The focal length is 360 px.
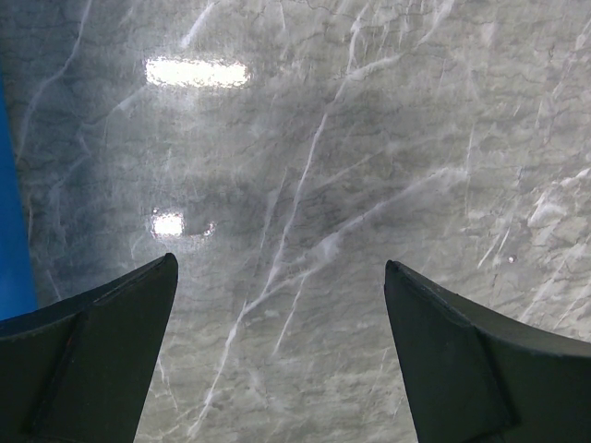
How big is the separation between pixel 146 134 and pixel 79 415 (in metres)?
0.138

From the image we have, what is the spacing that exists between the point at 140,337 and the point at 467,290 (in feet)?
0.663

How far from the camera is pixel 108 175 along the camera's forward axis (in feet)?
0.620

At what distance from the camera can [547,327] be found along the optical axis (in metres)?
0.252

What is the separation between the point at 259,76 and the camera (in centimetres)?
18.2

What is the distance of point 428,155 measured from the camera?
204 mm

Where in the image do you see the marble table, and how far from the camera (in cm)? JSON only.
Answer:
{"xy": [368, 137], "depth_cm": 19.7}

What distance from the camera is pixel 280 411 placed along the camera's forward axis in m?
0.250

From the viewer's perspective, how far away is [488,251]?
22.8 cm

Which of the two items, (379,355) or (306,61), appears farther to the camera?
(379,355)

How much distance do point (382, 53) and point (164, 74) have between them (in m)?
0.110

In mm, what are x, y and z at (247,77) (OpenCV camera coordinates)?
(-23, -74, 182)

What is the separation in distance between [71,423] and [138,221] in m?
0.131

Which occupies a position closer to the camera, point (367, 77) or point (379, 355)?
point (367, 77)

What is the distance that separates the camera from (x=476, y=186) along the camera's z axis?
8.39 inches

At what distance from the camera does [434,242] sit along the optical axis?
0.222 meters

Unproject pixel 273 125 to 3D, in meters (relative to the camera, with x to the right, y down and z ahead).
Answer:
(-0.011, -0.052, 0.190)
